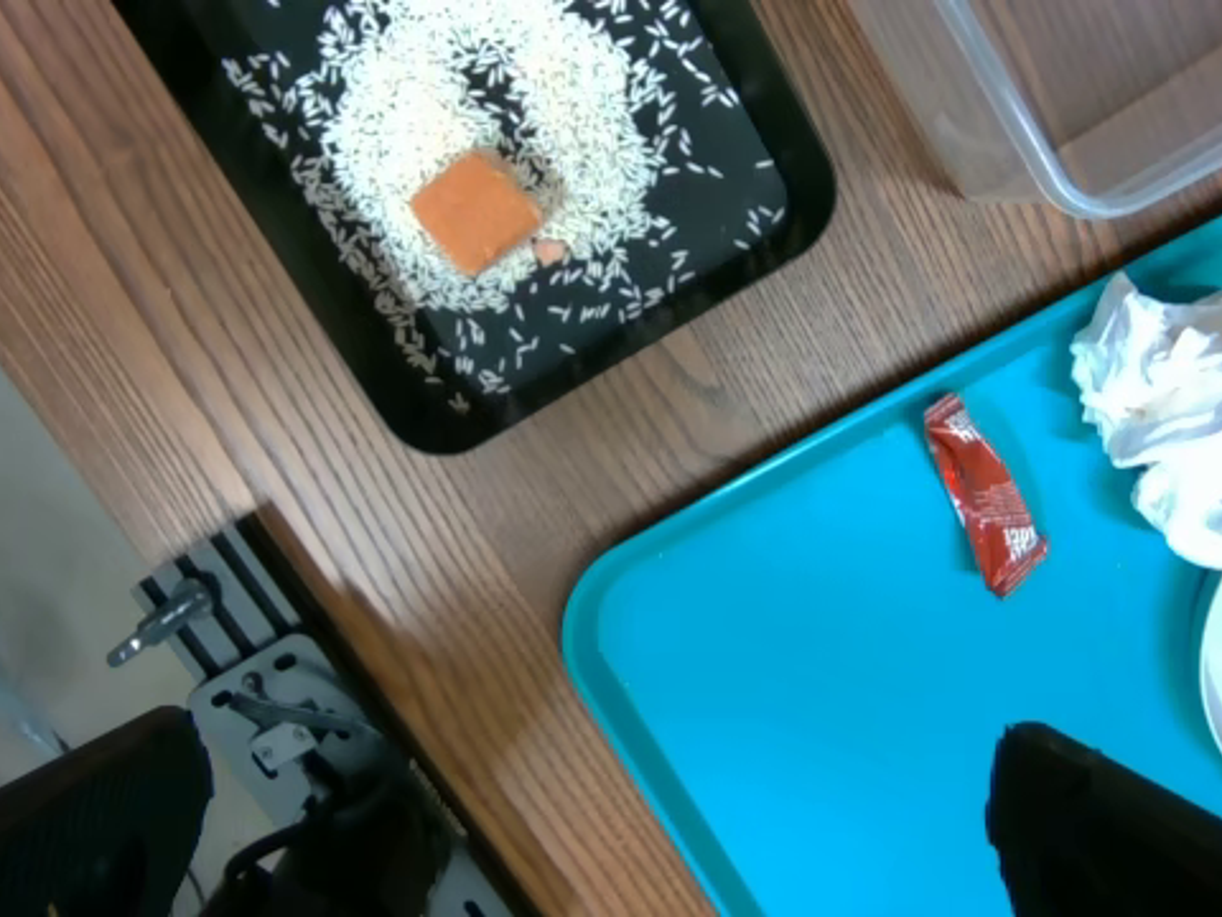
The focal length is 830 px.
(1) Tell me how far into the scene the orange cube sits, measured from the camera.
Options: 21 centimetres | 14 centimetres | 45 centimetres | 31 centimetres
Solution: 31 centimetres
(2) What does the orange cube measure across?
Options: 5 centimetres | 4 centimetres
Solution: 4 centimetres
